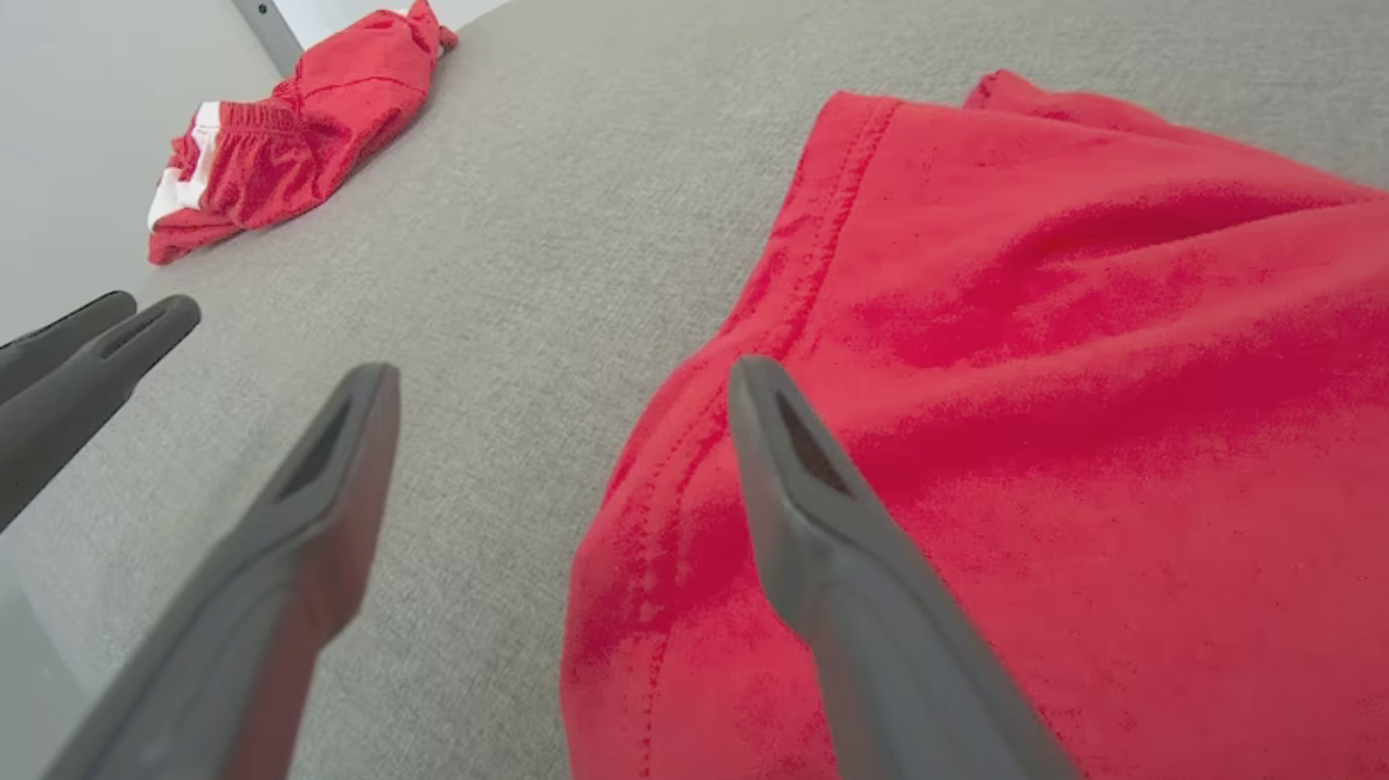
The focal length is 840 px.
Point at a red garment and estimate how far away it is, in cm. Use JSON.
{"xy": [263, 157], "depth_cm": 42.6}
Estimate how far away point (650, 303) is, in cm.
25.7
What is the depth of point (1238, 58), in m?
0.229
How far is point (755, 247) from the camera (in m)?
0.253
